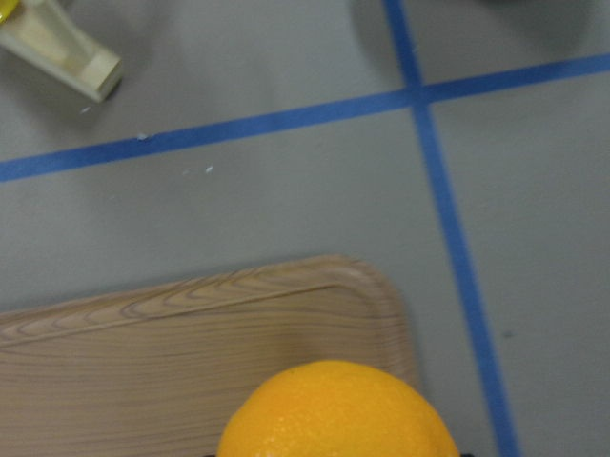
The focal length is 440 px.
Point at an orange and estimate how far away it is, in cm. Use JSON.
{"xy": [401, 426], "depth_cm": 12.0}
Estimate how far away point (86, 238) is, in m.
0.205
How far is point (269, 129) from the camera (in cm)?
21.9
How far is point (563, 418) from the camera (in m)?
0.200
